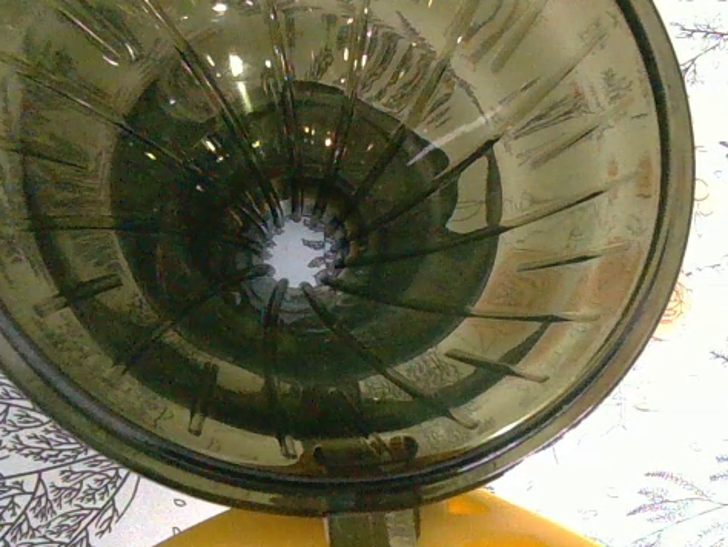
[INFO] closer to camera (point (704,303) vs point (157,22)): Point (157,22).
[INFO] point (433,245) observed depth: 14.1 cm.
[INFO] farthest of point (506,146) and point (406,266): Point (406,266).
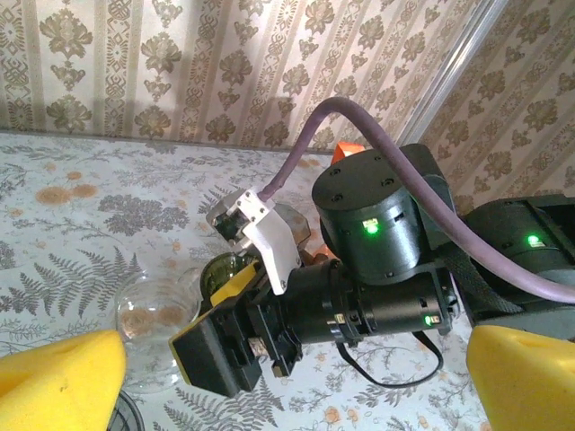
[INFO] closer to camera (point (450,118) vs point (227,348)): Point (227,348).
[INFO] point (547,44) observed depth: 73.7 cm.
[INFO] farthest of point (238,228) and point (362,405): Point (362,405).
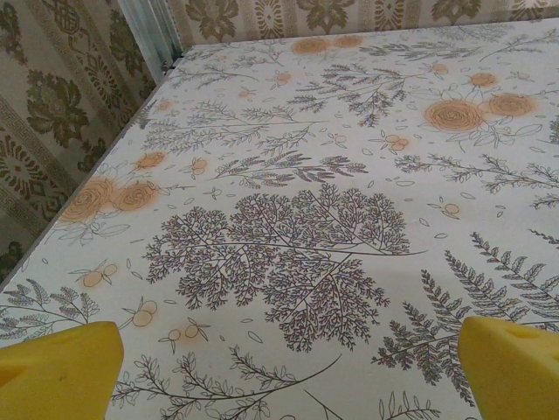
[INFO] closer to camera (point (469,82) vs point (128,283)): Point (128,283).
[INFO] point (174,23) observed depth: 44.0 cm.
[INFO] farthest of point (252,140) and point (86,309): Point (252,140).
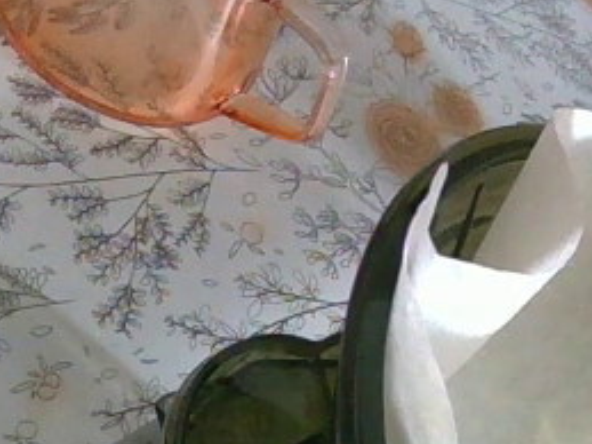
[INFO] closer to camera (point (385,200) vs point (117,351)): Point (117,351).
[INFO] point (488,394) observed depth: 15.4 cm.
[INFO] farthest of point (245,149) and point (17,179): Point (245,149).
